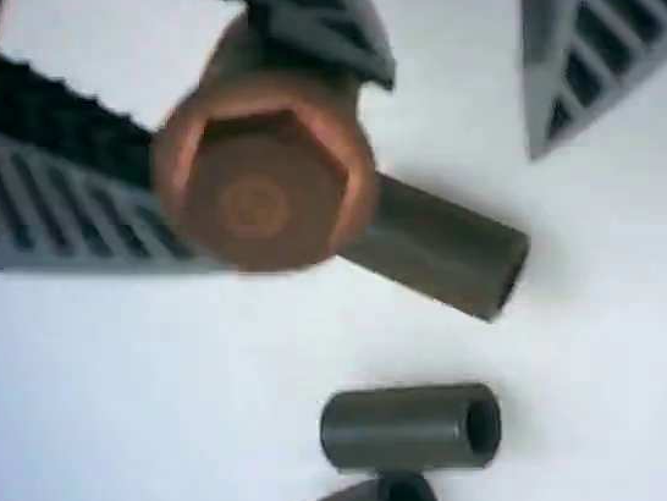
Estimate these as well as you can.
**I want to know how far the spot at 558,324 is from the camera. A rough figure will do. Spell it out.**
twenty-three centimetres

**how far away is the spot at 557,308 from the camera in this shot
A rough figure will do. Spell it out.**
twenty-three centimetres

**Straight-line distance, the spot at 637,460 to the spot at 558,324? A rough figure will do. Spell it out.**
six centimetres

